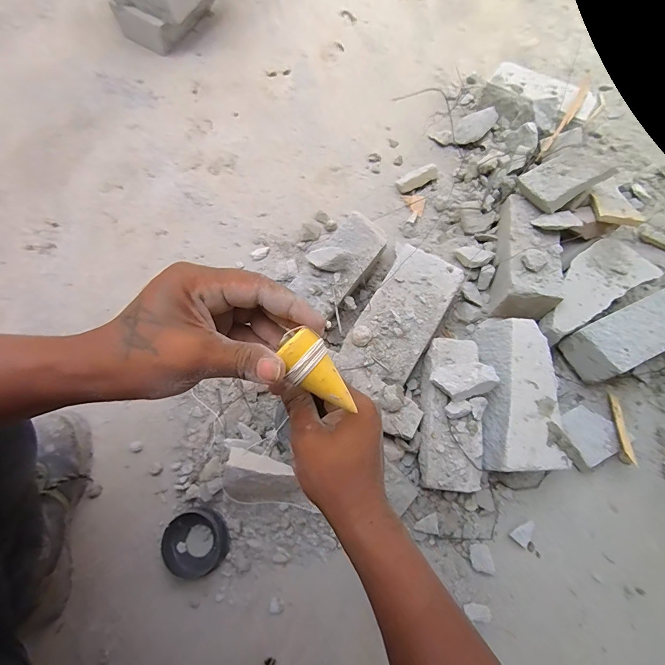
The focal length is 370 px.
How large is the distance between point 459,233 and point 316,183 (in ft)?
0.985

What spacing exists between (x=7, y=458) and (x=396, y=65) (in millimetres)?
1025

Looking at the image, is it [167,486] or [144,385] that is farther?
[167,486]

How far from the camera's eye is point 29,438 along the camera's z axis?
1.144ft

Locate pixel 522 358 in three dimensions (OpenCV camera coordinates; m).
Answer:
(0.256, 0.035, 0.499)

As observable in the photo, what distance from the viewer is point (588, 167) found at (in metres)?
0.559

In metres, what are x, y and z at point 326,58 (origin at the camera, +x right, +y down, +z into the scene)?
(-0.015, -0.664, 0.898)

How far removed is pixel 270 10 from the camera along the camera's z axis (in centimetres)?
96.5

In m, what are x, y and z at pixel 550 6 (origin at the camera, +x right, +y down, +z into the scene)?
(0.562, -0.840, 0.955)

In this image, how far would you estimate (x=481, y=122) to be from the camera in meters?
0.716

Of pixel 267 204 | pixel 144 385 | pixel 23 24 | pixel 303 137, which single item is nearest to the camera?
pixel 144 385

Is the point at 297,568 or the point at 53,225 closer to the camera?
the point at 297,568

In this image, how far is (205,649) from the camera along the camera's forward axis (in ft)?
1.549

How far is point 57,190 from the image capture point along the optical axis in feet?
2.527

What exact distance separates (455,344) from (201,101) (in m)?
0.785

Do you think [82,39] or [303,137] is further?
[82,39]

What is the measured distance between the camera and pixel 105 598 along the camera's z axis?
49.6 centimetres

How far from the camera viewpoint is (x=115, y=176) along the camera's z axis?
2.544 feet

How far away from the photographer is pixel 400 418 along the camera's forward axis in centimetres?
48.1

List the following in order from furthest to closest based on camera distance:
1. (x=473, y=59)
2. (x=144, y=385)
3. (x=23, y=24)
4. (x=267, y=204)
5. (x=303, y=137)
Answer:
(x=23, y=24)
(x=473, y=59)
(x=303, y=137)
(x=267, y=204)
(x=144, y=385)

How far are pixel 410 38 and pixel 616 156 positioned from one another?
55.3 cm

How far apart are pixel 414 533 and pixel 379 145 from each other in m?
0.720

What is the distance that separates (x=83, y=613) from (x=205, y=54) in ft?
3.761
